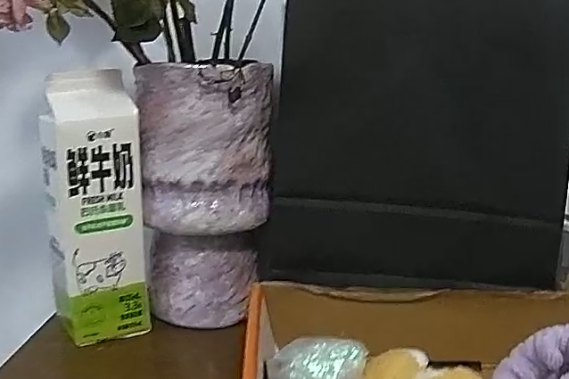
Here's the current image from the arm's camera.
Operator: Considering only width, is the milk carton near <89, 125> too wide to pass between fingers opened to 53 mm?
Robot: Yes.
Operator: Measured against the milk carton near <89, 125>, does the black paper bag near <422, 137> sit left or right in the frame?
Robot: Right.
